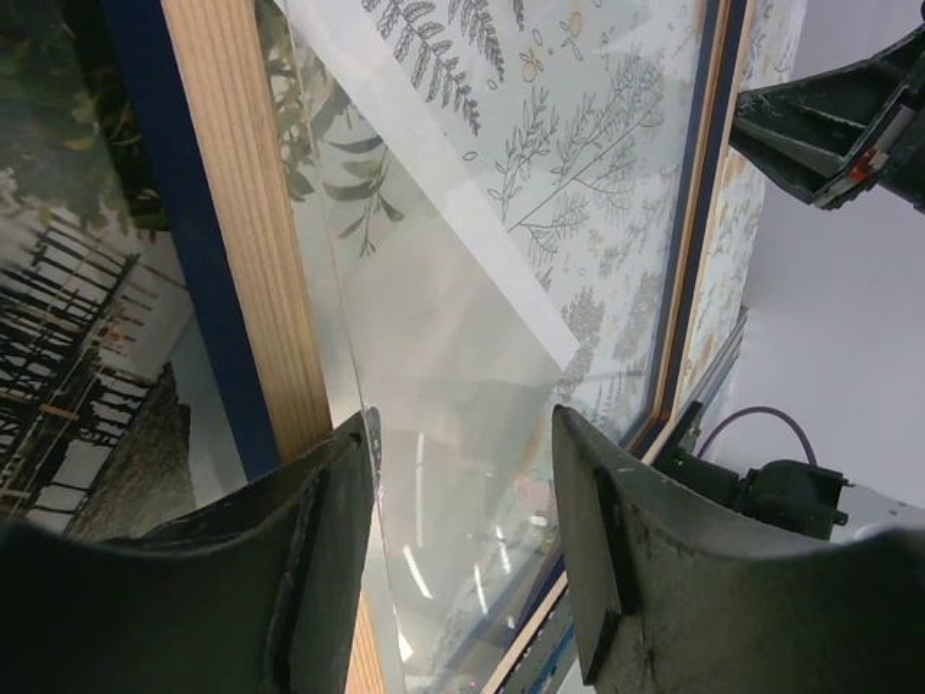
<question>Sideways, where's the dark blue strip @ (x=136, y=22) compared to the fingertips? Measure in centimetres.</question>
<answer>5.2 cm to the left or so.</answer>
<question>find the forward offset of the dark blue strip @ (x=136, y=22) from the fingertips along the gripper's pointing direction
Measure in centimetres.</question>
<answer>1.7 cm from the fingertips.</answer>
